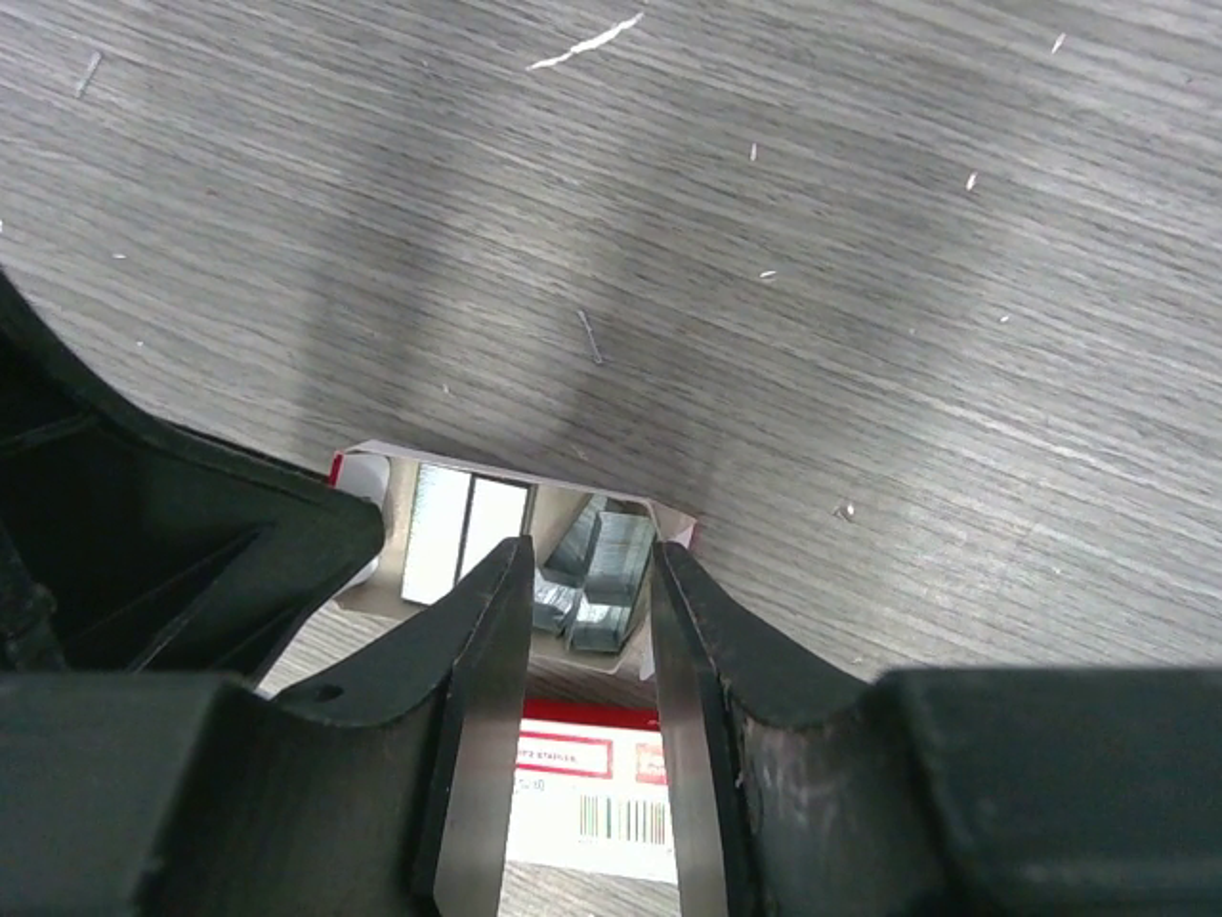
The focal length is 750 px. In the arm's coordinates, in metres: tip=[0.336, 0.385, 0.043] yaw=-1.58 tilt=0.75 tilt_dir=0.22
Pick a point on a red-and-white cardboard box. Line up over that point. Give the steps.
Red-and-white cardboard box: pixel (592, 803)
Going straight down, the gripper lands at: (608, 534)
Gap right in the image ≈ -0.002 m
Gap up in the image ≈ -0.063 m
Image right, in the arm's axes = (cos(yaw), sin(yaw)) = (cos(-1.58), sin(-1.58)) = (-0.009, -1.000)
Image up, in the arm's axes = (-sin(yaw), cos(yaw)) = (1.000, -0.009)
Move = gap right × image right + gap up × image up = -0.002 × (-0.009, -1.000) + (-0.063) × (1.000, -0.009) = (-0.063, 0.003) m
Target = tip + move = (0.336, 0.385) + (-0.063, 0.003) = (0.273, 0.388) m
Distance to move = √((-0.063)² + 0.003²) = 0.063 m
Lined up already (within 0.02 m)? 0.063 ≥ 0.02, so no
